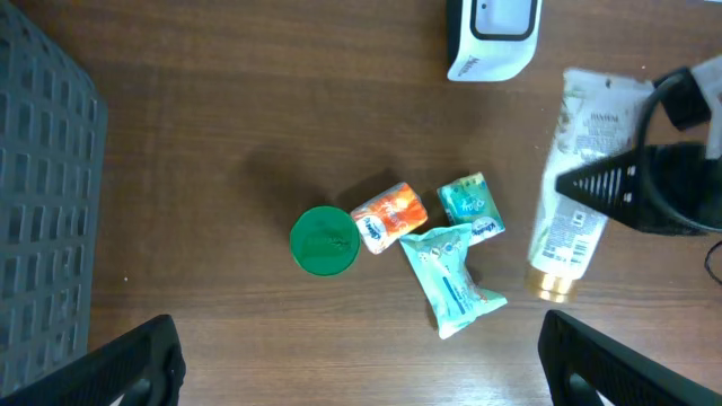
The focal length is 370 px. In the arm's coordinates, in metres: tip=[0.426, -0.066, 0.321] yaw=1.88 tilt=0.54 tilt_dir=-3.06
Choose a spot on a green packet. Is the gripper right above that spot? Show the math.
Green packet: pixel (465, 195)
Where the gripper would land: (324, 257)
Offset right in the picture ≈ 0.161 m
Offset up in the picture ≈ 0.066 m
Picture right, in the arm's axes = (cos(yaw), sin(yaw)) = (cos(1.88), sin(1.88)) = (-0.304, 0.953)
Picture up, in the arm's axes = (-sin(yaw), cos(yaw)) = (-0.953, -0.304)
Move = offset right × picture right + offset up × picture up = 0.161 × (-0.304, 0.953) + 0.066 × (-0.953, -0.304) = (-0.112, 0.133) m
Target = tip + move = (0.426, -0.066) + (-0.112, 0.133) = (0.314, 0.067) m
Distance to move = √((-0.112)² + 0.133²) = 0.174 m
Lined up (within 0.02 m)? 0.174 ≥ 0.02, so no
